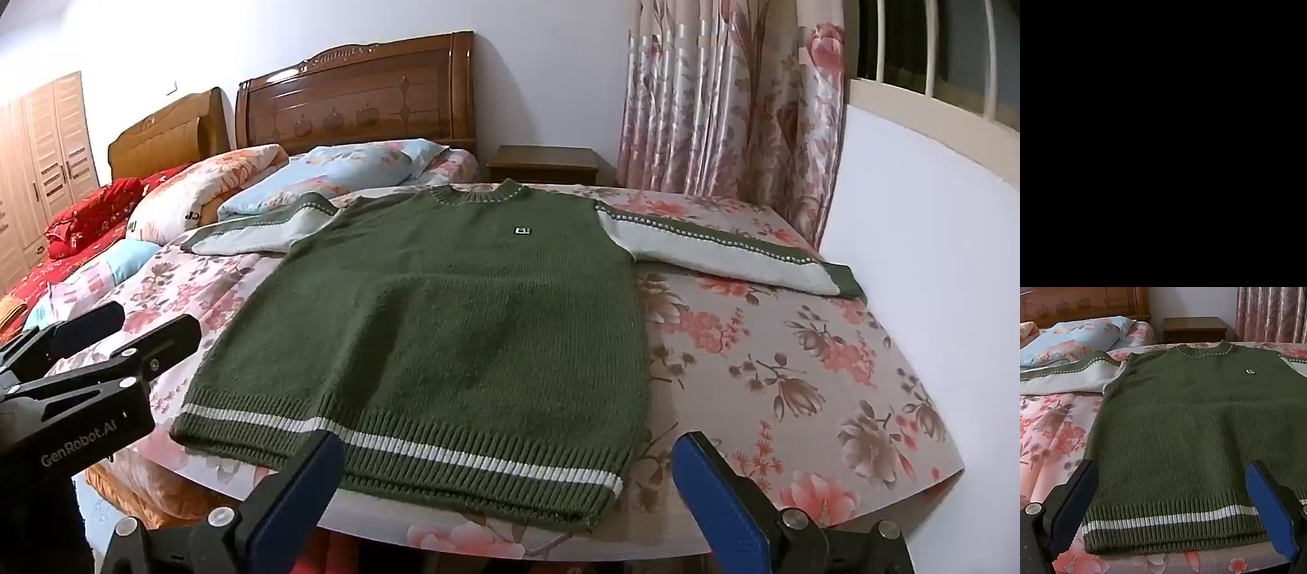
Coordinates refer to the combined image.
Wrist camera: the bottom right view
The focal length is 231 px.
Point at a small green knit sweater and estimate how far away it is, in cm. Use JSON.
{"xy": [1206, 428], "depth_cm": 32.9}
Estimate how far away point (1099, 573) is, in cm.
17.0
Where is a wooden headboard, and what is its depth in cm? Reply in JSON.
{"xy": [1075, 290], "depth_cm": 164.6}
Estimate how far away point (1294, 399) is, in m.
0.373
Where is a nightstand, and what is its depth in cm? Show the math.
Location: (1195, 329)
Opposite edges: (1161, 330), (1227, 329)
Apparent span = sqrt((1227 - 1161)^2 + (330 - 329)^2) = 66 px
Real span: about 47.3 cm
Distance = focal length * real span / apparent span = 231 * 47.3 / 66 = 165.5 cm
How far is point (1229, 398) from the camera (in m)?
0.395
